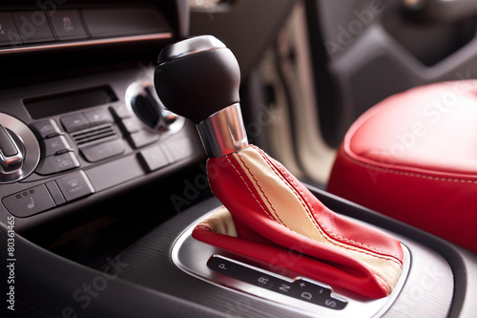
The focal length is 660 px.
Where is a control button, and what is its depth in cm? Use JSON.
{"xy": [124, 21], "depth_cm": 55.6}
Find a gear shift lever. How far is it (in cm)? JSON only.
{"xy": [265, 184], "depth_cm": 43.9}
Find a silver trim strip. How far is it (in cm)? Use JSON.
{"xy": [189, 48], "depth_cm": 41.8}
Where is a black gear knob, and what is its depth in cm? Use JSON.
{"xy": [203, 91], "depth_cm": 42.1}
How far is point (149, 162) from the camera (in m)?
0.549
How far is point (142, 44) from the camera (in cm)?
56.9
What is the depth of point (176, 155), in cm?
58.1
